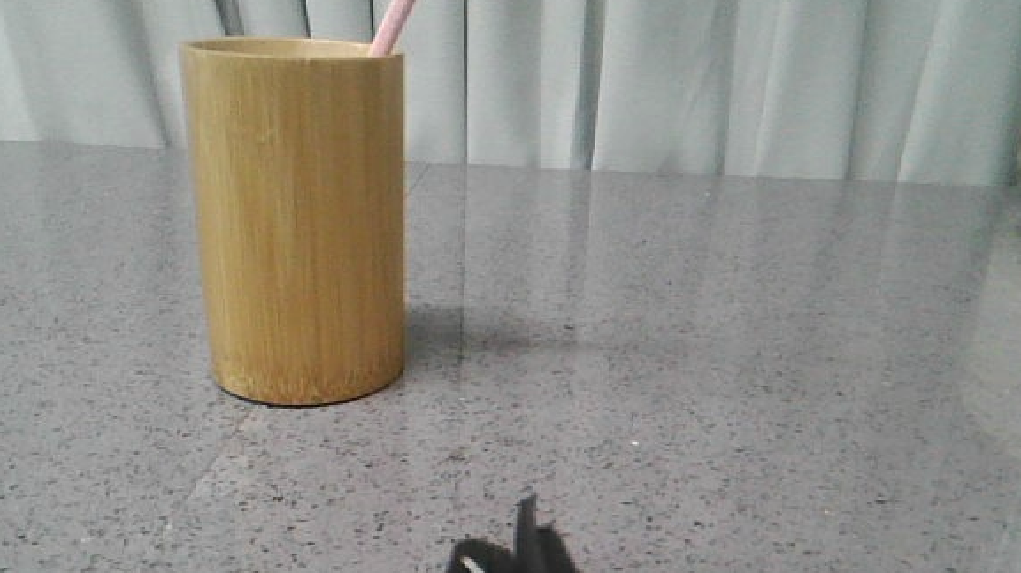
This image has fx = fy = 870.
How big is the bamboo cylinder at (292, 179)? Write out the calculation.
Physical size ≈ 14.8 cm
Edge pixels: (291, 39), (294, 403)
Size in the image = √((294 - 291)² + (403 - 39)²) = 364 px
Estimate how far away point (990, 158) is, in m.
0.705
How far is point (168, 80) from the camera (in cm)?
74.6
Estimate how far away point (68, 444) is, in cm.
31.3
